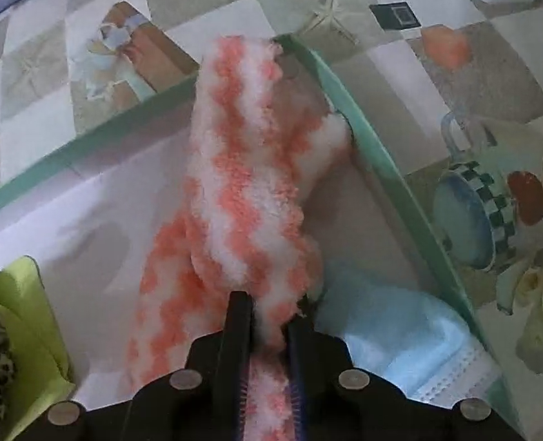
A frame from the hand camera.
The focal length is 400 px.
Nearer to camera: the point at <98, 169>, or the pale blue folded cloth near <395, 331>?
The pale blue folded cloth near <395, 331>
Could you figure out which of the point at <538, 340> and the face mask near <447, 380> is farther away?
The point at <538, 340>
What's the camera depth reading for the fluffy pink-and-white zigzag cloth near <247, 170>?
0.12 m
